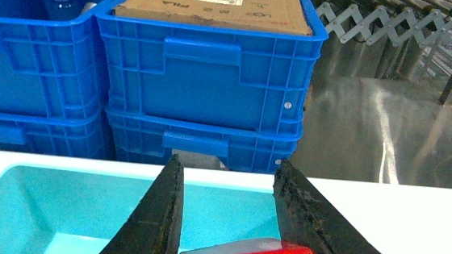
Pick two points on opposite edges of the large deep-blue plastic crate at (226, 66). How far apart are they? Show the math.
True size ~ 31.0 cm
Opposite edges: (110, 83), (319, 54)
Size in the image = sqrt((319 - 110)**2 + (83 - 54)**2) = 211 px
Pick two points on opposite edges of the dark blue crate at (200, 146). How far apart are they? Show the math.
True size ~ 28.8 cm
Opposite edges: (113, 134), (285, 158)
Size in the image = sqrt((285 - 113)**2 + (158 - 134)**2) = 174 px
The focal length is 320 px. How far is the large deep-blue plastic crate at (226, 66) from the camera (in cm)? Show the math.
Depth = focal length * true size / size in the image = 320 * 31.0 / 211 = 47.0 cm
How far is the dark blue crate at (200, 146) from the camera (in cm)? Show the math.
Depth = focal length * true size / size in the image = 320 * 28.8 / 174 = 53.0 cm
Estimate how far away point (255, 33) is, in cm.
42.6
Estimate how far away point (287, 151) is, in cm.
51.2
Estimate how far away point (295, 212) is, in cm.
8.1
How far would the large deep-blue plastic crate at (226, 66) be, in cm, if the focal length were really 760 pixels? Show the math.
Depth = focal length * true size / size in the image = 760 * 31.0 / 211 = 111.7 cm
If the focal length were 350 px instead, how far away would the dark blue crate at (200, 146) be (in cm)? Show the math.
Depth = focal length * true size / size in the image = 350 * 28.8 / 174 = 57.9 cm
